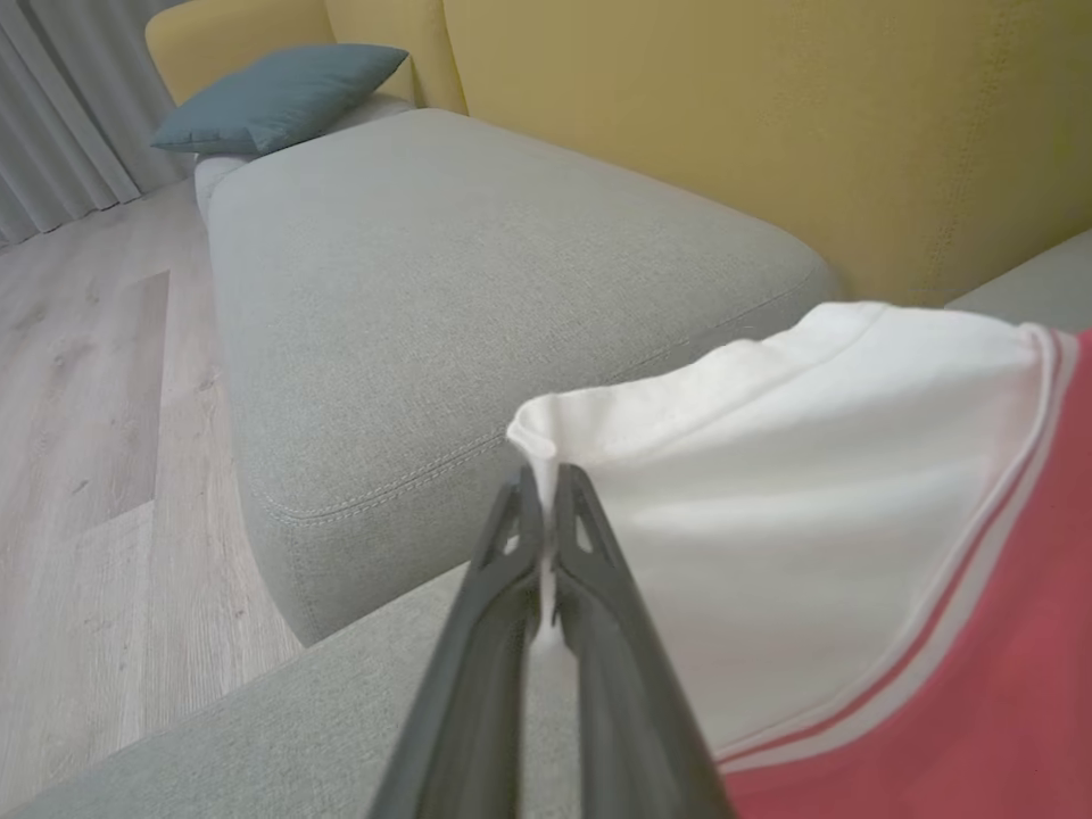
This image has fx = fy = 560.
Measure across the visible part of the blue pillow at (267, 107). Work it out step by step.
Real size ≈ 55.7 cm
Endpoints: (180, 151), (391, 46)
Apparent size = √((391 − 180)² + (151 − 46)²) = 236 px
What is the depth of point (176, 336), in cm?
140.3
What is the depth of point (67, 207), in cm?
262.4
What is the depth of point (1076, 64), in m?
0.385
